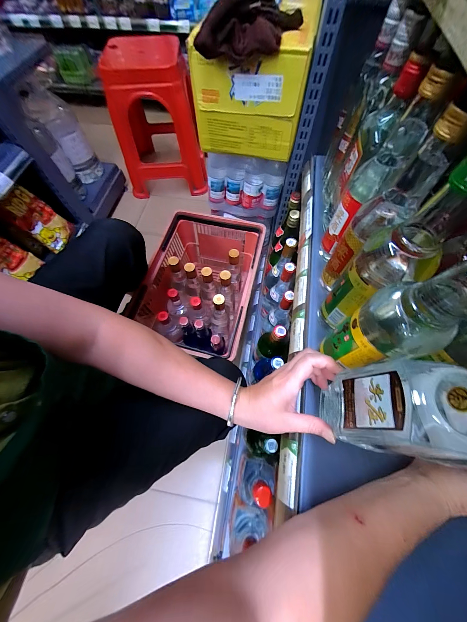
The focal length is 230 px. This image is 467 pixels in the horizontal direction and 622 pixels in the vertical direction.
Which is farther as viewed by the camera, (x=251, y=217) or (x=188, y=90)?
(x=188, y=90)

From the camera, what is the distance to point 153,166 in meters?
1.096

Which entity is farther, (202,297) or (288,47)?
(202,297)

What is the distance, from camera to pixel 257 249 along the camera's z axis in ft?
2.310

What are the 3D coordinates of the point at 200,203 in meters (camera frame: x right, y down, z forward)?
(-0.179, -0.588, 1.245)

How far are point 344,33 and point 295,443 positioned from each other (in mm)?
681

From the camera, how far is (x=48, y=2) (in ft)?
4.532

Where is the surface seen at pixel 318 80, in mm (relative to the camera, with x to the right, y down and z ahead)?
(164, -446, 440)

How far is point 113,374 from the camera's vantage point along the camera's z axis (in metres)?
0.288

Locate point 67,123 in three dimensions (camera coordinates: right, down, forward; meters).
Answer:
(-0.676, -0.767, 0.927)

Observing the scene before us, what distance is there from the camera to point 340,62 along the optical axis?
439mm

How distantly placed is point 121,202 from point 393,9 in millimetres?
1261

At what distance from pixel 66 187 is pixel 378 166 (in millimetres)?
1053

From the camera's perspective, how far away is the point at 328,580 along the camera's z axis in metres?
0.187

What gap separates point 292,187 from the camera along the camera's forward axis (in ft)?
2.132

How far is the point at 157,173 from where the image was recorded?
1128mm

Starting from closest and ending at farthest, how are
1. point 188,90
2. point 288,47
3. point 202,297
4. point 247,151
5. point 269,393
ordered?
point 269,393 < point 288,47 < point 247,151 < point 202,297 < point 188,90

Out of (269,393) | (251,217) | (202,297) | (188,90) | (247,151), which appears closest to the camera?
(269,393)

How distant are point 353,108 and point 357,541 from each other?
22.73 inches

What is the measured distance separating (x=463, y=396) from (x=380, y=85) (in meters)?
0.415

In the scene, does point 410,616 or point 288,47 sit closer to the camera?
point 410,616

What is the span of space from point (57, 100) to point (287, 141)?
1029 millimetres

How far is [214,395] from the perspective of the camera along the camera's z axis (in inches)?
11.07
